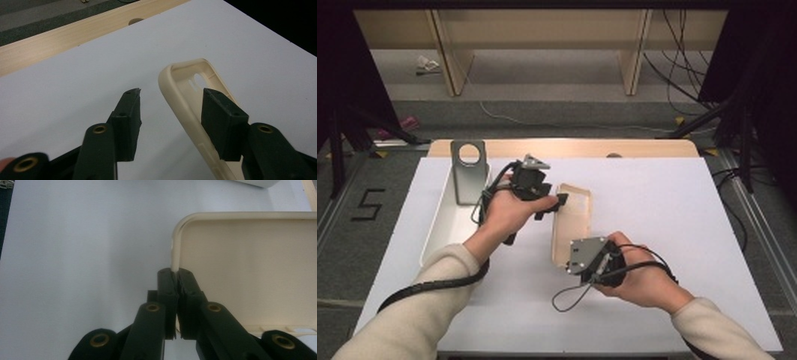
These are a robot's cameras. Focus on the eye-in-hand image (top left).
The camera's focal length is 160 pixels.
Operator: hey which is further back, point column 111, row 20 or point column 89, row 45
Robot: Point column 111, row 20.
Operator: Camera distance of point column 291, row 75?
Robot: 0.318 m.
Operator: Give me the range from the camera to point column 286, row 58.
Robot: 0.343 m.
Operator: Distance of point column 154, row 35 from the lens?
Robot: 0.339 m.
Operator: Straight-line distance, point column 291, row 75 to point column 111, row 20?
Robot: 0.403 m.
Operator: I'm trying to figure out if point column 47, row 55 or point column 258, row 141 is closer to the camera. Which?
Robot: Point column 258, row 141.
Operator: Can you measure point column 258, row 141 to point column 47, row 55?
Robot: 0.358 m.
